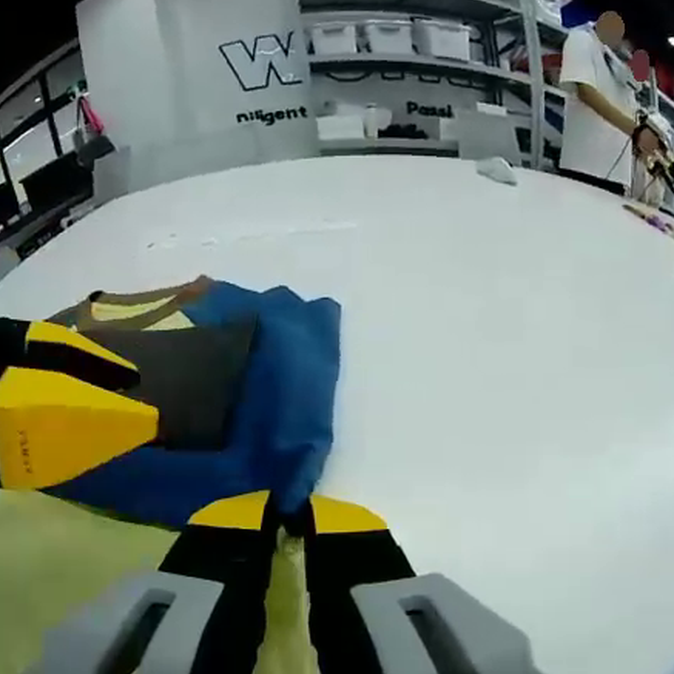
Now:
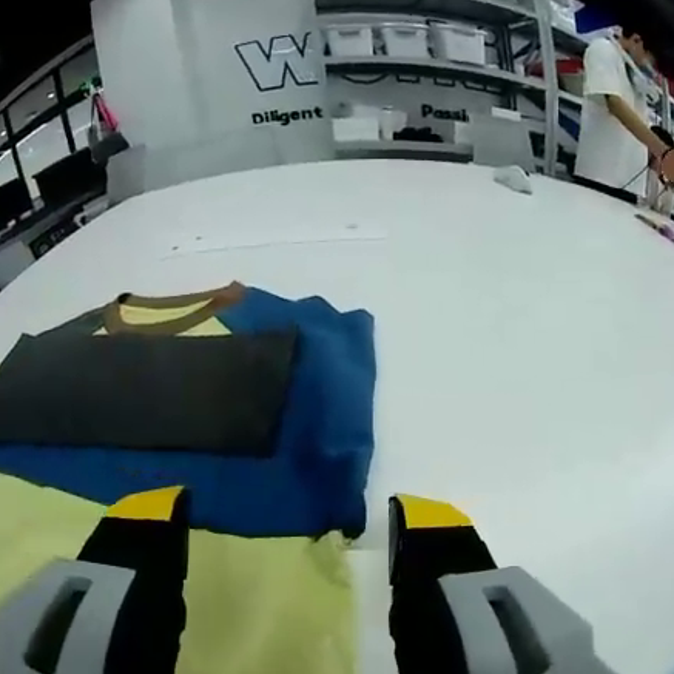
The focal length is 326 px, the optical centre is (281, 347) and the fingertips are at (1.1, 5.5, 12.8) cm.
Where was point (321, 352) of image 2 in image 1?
[280, 342]
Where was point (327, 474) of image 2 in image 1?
[278, 468]
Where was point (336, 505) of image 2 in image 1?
[286, 502]
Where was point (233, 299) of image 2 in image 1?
[199, 293]
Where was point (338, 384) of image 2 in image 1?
[295, 374]
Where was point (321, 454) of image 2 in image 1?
[274, 447]
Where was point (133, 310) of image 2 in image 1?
[103, 307]
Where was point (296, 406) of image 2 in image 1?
[251, 397]
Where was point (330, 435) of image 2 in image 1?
[284, 427]
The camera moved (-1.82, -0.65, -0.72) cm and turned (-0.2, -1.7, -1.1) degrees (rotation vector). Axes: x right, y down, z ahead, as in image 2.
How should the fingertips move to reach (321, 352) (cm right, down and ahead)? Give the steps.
In image 1: (280, 342)
Lens distortion: small
Corrected for the turn = (280, 342) rotated by (0.2, 1.7, 1.1) degrees = (290, 341)
Parallax in x = 290 - 321 = -31 px
Pixels from centre = 290 - 281 = 9 px
Depth = (focal length * move right - pixels from centre * move ahead) / parallax = (326 * (-1.82) - 9 * (-0.72)) / (-31) = (-593.32 - (-6.48)) / (-31) = -586.84 / (-31) = 18.9 cm
Right of the camera = (x - centre x) * depth / focal length = (321 - 281) * 18.9 / 326 = 2.3 cm
Down from the camera = (y - centre y) * depth / focal length = (352 - 347) * 18.9 / 326 = 0.3 cm
Offset = (right, down, depth) - fingertips = (2.3, 0.3, 18.9) - (1.1, 5.5, 12.8) = (1.2, -5.2, 6.1) cm
Between the fingers? no
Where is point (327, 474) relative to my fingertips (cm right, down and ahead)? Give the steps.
In image 1: (278, 468)
Lens distortion: small
Corrected for the turn = (278, 468) rotated by (0.2, 1.7, 1.1) degrees = (285, 467)
Parallax in x = 285 - 327 = -42 px
Pixels from centre = 285 - 281 = 4 px
Depth = (focal length * move right - pixels from centre * move ahead) / parallax = (326 * (-1.82) - 4 * (-0.72)) / (-42) = (-593.32 - (-2.88)) / (-42) = -590.44 / (-42) = 14.1 cm
Right of the camera: about 2.1 cm
Down from the camera: about 5.8 cm
Offset = (right, down, depth) - fingertips = (2.1, 5.8, 14.1) - (1.1, 5.5, 12.8) = (1.0, 0.3, 1.3) cm
Between the fingers? maybe
